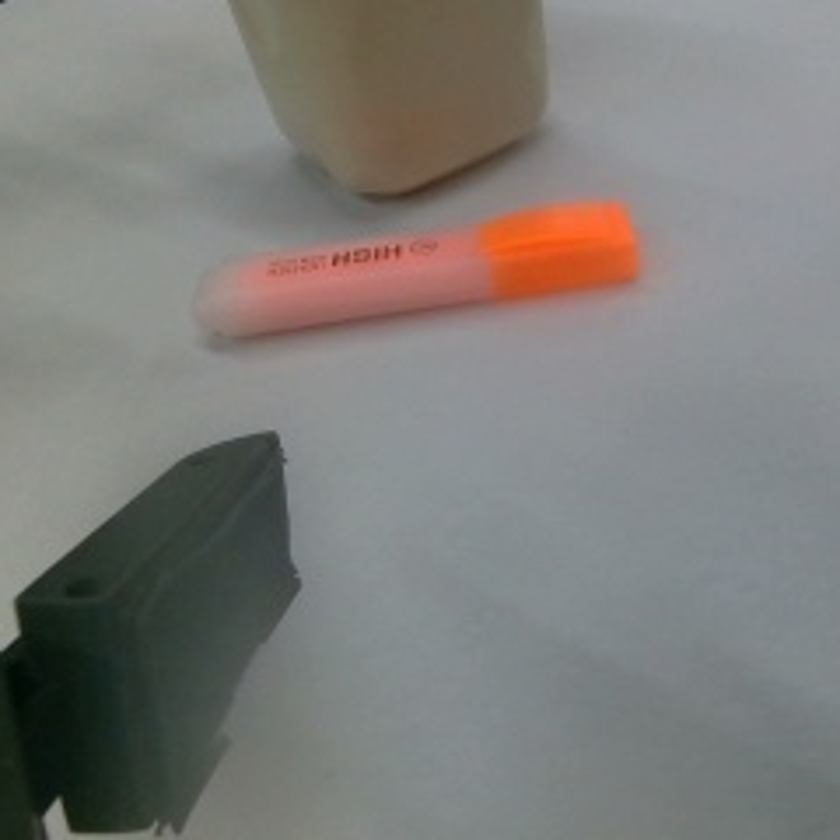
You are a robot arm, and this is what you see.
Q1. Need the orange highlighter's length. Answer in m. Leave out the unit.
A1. 0.117

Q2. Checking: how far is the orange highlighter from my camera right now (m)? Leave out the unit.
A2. 0.200

